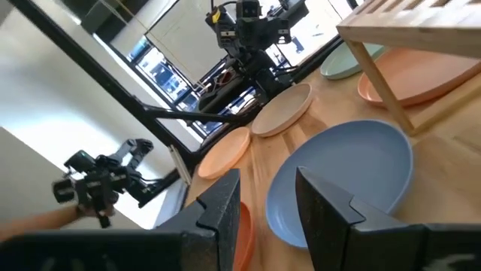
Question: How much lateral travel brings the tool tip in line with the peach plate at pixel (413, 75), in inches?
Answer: About 10.1in to the right.

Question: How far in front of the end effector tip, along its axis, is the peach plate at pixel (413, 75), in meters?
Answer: I'd say 0.298m.

